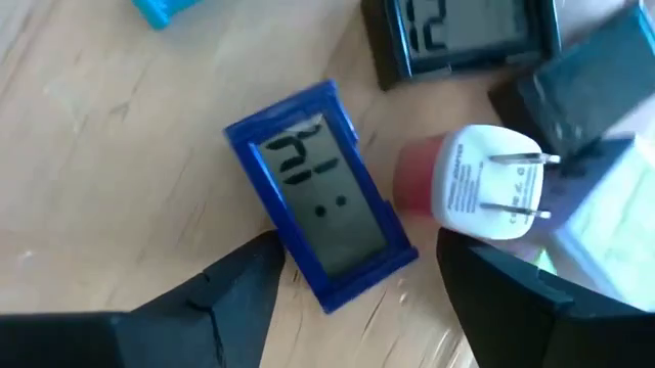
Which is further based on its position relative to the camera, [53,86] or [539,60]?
[539,60]

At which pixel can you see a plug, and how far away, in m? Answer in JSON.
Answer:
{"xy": [476, 184], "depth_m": 0.082}

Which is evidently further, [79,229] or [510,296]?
[79,229]

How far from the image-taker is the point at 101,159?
3.71 inches

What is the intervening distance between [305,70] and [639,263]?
12.2 cm

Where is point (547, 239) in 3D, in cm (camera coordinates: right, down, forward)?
(6.8, 1.8, 10.5)

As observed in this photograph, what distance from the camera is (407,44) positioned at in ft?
0.33

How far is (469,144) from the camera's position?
0.08m

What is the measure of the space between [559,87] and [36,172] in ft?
0.53

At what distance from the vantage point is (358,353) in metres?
0.11

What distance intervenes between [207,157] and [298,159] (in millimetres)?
30

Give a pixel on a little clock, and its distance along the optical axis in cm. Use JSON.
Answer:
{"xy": [321, 204], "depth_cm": 9.4}

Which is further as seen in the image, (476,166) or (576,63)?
(576,63)

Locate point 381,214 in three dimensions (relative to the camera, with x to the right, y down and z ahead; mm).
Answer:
(14, 9, 97)

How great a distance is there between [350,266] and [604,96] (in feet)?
0.34

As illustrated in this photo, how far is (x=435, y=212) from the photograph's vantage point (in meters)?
0.09

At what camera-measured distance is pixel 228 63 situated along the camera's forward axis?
0.10 meters

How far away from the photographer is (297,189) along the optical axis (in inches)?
3.65

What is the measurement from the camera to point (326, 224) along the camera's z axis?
0.312ft
